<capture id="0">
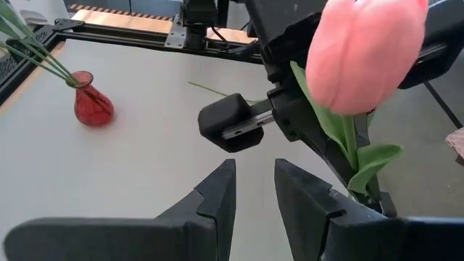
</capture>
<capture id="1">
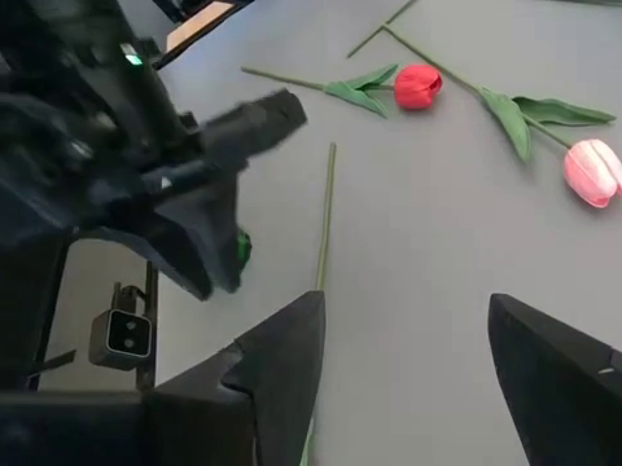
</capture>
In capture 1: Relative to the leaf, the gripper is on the left.
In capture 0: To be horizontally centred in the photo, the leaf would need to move left.
